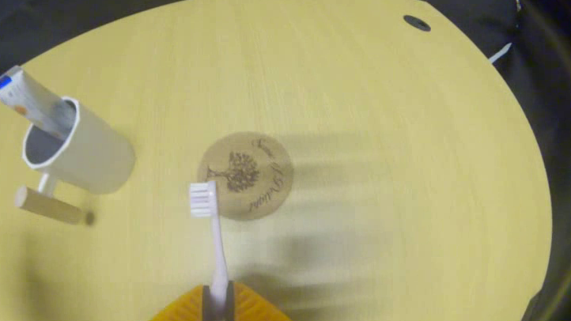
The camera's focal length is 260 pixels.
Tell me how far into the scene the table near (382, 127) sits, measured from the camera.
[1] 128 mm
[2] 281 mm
2

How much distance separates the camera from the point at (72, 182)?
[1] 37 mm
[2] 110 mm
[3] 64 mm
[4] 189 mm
4

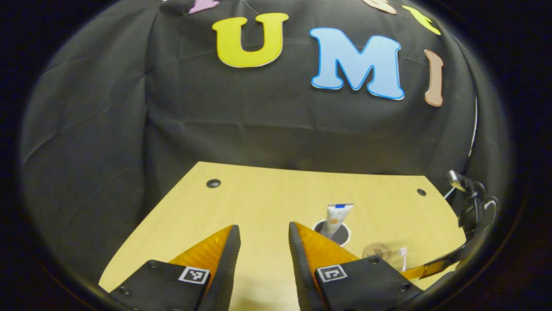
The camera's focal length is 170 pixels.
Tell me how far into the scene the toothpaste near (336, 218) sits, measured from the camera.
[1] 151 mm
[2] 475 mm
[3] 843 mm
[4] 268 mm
4

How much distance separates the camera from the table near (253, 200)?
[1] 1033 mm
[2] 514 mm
2

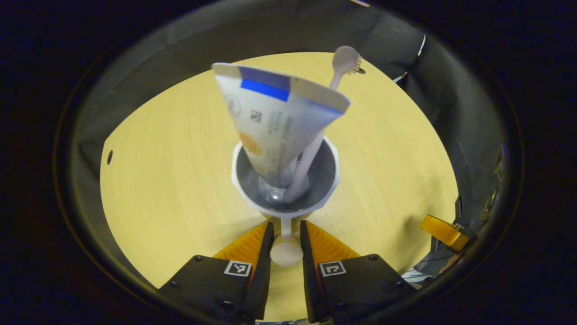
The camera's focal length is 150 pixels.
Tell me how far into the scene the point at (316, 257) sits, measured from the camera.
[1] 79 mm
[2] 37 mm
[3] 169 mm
1

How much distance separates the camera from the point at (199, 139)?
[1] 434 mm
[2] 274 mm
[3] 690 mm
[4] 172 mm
2

